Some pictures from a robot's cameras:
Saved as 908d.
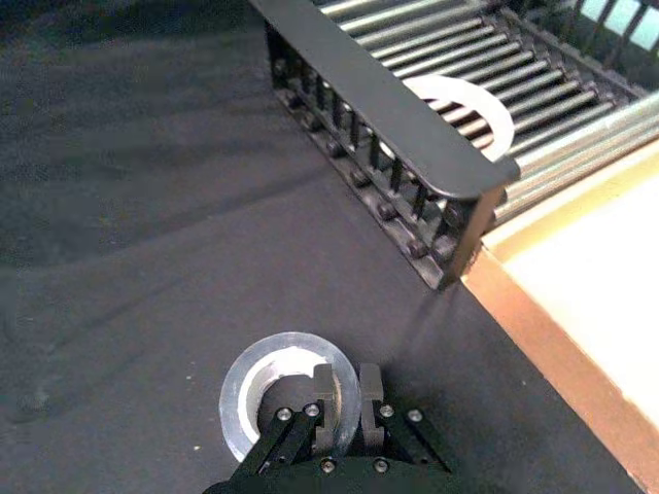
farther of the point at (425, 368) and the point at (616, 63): the point at (616, 63)
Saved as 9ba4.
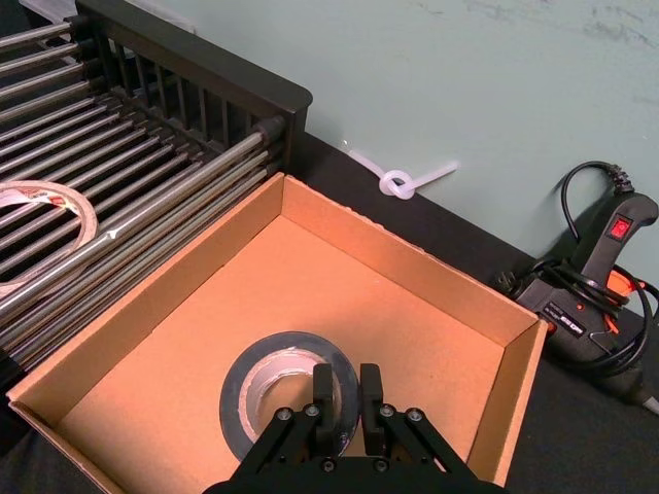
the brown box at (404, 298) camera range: 28.3cm
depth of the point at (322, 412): 15.5cm
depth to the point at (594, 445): 23.5cm
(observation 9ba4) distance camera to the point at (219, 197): 25.1cm
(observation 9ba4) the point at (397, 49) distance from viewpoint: 28.2cm
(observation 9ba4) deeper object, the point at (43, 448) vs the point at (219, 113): the point at (219, 113)
